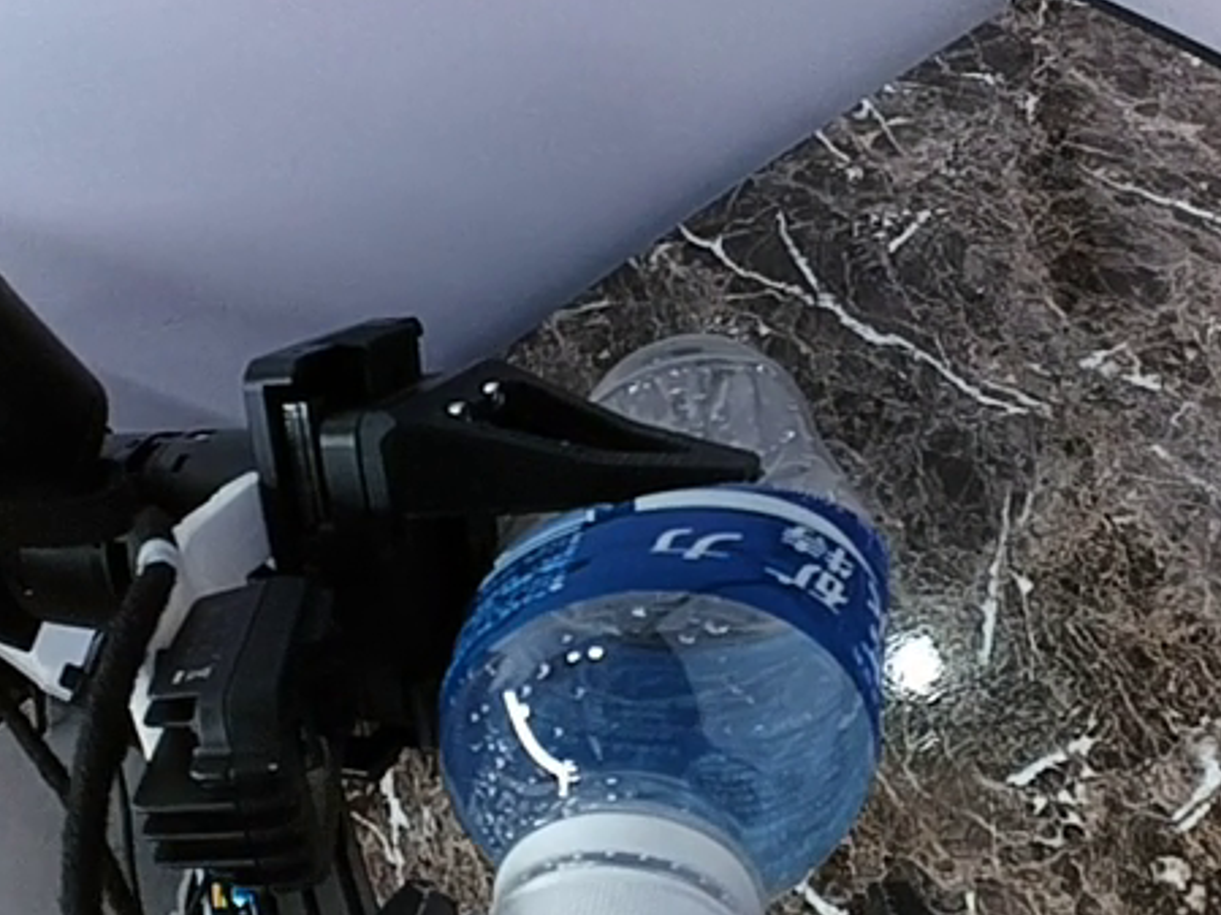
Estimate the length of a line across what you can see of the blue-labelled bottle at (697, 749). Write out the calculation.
Actual size: about 6.3 cm
Edge pixels: (460, 644), (852, 818)
Size in the image = sqrt((852 - 460)^2 + (818 - 644)^2) = 429 px
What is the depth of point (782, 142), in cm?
67.7
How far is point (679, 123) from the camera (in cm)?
62.9
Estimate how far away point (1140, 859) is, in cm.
30.8
